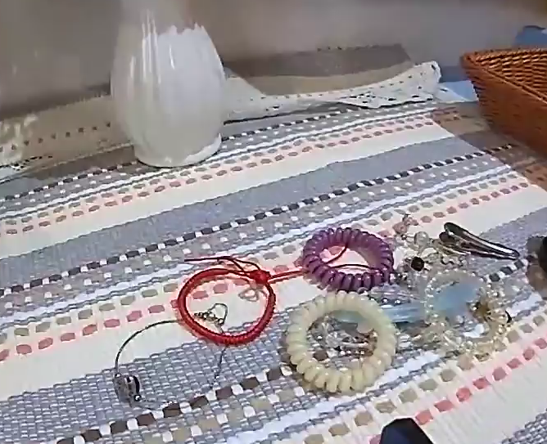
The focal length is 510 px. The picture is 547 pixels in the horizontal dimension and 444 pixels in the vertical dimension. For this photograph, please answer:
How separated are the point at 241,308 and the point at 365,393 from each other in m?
0.08

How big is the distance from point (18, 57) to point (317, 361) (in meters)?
0.39

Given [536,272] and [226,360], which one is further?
[536,272]

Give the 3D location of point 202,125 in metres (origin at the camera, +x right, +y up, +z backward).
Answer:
(-0.053, 0.075, -0.383)

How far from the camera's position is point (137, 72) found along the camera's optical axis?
1.148 ft

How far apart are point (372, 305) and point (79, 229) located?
0.21 meters

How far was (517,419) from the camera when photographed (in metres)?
0.20

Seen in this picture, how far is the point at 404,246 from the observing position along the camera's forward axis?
1.025 feet

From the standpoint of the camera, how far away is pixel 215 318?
260 mm

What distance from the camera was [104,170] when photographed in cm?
40.2

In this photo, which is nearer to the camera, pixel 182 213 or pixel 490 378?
pixel 490 378

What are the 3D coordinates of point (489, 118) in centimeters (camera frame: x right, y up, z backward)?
(21.5, 10.5, -45.9)

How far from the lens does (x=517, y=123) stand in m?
0.42

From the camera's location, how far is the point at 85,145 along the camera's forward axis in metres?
0.43

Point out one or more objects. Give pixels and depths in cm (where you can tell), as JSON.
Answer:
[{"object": "clear bead bracelet", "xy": [463, 311]}, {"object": "thin wire bangle", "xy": [170, 369]}, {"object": "metal hair clip", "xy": [480, 242], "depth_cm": 30.7}, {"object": "red cord bracelet", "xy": [228, 299]}, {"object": "cream coil band", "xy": [341, 344]}, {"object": "purple coil band", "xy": [346, 258]}]

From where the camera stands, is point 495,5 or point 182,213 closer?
point 182,213

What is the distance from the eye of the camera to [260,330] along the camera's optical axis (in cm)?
25.2
